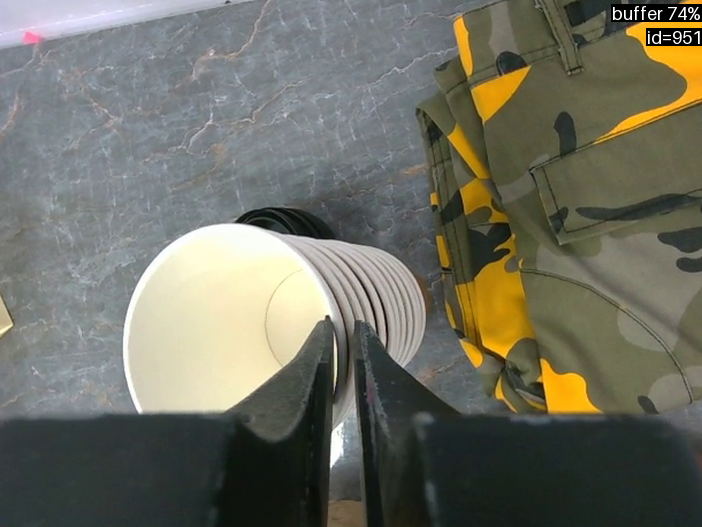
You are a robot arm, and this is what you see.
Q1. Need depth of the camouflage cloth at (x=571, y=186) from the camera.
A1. 29.3 cm

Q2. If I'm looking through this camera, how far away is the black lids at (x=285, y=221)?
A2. 33.7 cm

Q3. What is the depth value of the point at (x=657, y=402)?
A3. 28.3 cm

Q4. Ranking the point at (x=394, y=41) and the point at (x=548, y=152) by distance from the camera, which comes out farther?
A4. the point at (x=394, y=41)

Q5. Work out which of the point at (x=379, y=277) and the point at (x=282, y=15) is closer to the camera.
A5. the point at (x=379, y=277)

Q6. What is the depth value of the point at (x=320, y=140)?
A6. 39.8 cm

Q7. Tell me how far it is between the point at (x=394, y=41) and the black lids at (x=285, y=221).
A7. 17.8 cm

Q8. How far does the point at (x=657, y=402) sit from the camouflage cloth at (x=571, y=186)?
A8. 14.8 cm

